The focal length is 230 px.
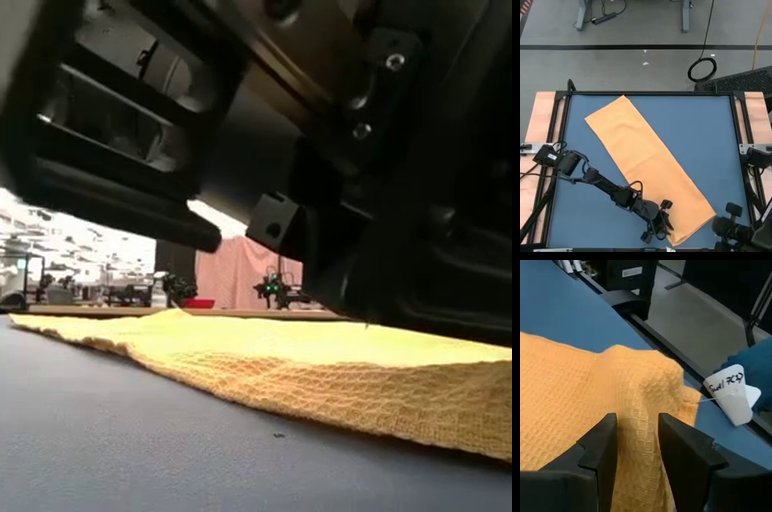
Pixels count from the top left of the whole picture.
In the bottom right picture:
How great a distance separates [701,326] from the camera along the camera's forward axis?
1.80m

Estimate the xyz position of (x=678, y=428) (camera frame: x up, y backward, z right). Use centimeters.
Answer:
(-1.7, -8.9, 1.2)

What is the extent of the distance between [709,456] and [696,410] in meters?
0.07

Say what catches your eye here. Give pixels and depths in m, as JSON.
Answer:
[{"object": "small white tag", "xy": [733, 393], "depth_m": 0.132}]

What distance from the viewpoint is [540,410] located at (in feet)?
0.41

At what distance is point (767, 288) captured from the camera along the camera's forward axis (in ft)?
5.74

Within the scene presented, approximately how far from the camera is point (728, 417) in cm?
13.5

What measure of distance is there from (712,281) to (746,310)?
1.297ft

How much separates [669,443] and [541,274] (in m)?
0.25

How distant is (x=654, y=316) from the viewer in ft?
5.95

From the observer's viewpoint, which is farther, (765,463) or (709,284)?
(709,284)

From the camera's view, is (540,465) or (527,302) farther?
(527,302)

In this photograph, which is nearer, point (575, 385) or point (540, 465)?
point (540, 465)

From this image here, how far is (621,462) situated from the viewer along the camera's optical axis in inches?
3.98

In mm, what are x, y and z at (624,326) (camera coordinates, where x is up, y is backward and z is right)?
(49, -186, -18)

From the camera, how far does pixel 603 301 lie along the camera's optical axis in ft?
0.69

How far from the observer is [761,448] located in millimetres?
121

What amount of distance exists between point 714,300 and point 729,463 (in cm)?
227.1
